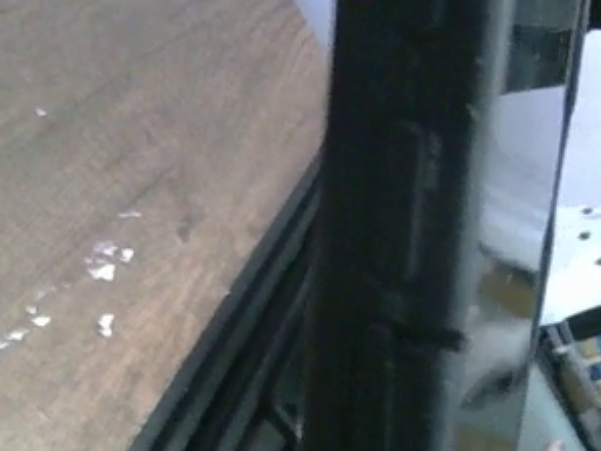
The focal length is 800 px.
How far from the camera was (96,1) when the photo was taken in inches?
18.85

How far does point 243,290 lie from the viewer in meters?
0.496

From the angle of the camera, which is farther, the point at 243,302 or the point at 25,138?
the point at 243,302

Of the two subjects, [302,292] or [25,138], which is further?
[302,292]

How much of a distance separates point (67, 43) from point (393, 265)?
418 mm

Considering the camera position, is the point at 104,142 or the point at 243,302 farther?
the point at 243,302

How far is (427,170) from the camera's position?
0.060m

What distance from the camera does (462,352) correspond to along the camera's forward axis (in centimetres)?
6.3

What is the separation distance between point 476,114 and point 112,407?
349 millimetres

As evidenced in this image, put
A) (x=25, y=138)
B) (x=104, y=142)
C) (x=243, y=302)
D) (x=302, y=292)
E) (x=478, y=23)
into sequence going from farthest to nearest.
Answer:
1. (x=302, y=292)
2. (x=243, y=302)
3. (x=104, y=142)
4. (x=25, y=138)
5. (x=478, y=23)

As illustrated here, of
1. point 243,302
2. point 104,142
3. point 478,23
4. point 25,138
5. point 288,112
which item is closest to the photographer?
point 478,23

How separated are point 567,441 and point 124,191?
2.081ft

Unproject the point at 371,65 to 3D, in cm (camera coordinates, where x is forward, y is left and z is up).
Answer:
(6.1, -0.5, 1.2)

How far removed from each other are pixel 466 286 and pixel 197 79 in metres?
0.492

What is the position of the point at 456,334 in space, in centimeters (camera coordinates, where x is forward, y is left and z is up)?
(6.3, -1.2, -0.9)

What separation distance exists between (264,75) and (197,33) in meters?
0.072

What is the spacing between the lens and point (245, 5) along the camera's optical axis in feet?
2.056

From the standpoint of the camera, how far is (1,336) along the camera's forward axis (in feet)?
1.133

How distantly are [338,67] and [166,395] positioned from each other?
0.370 meters

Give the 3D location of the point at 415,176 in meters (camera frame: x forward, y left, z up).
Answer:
(0.061, -0.009, 0.004)

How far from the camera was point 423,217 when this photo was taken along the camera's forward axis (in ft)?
0.200

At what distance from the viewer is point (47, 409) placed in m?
0.351

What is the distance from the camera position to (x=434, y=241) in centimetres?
6.1
